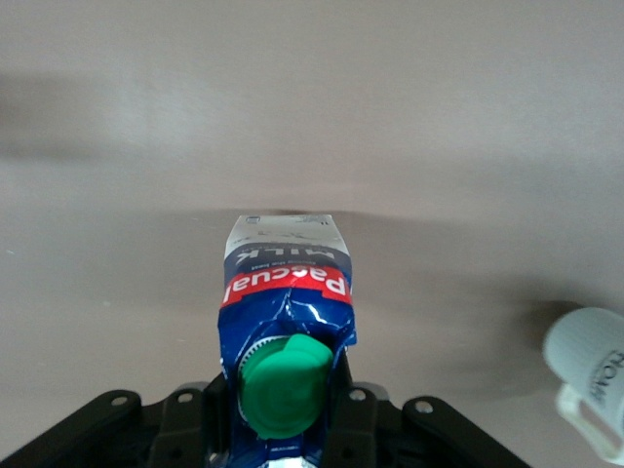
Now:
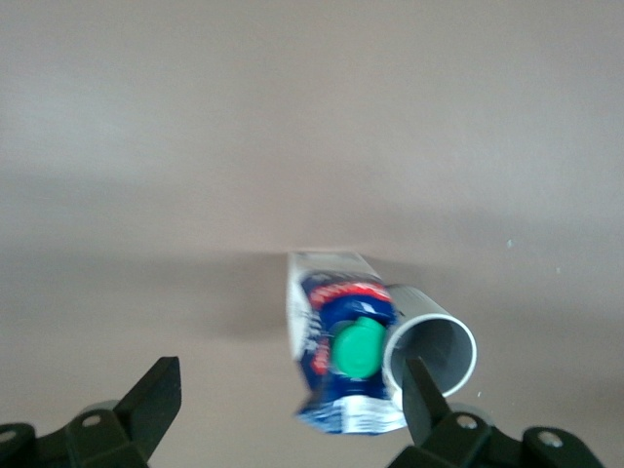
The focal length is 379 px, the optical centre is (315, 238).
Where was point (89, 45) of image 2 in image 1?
[244, 52]
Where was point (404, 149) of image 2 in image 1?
[599, 143]
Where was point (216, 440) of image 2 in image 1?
hidden
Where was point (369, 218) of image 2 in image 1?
[551, 225]
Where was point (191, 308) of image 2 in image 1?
hidden
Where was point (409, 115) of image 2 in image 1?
[610, 101]
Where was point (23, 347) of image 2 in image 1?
[187, 365]
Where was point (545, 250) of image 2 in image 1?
out of view
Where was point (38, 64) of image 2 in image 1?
[194, 79]
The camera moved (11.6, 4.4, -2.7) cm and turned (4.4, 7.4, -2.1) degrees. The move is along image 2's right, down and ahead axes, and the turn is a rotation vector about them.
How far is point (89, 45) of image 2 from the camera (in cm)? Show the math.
Match in image 1: (244, 52)
Lens distortion: small
Without the rotation = (244, 52) rotated by (-4.4, -7.4, 2.1) degrees = (202, 78)
Parallax in x = 202 - 89 = 113 px
Pixels from centre = 202 - 315 = -113 px
Depth = (focal length * move right - pixels from centre * move ahead) / parallax = (379 * 11.6 - (-113) * (-2.7)) / 113 = (4396.4 - 305.1) / 113 = 4091.3 / 113 = 36.2 cm
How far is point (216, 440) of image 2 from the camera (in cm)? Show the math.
Match in image 1: hidden, so can't triangulate
Depth by eye ≈ 42.9 cm
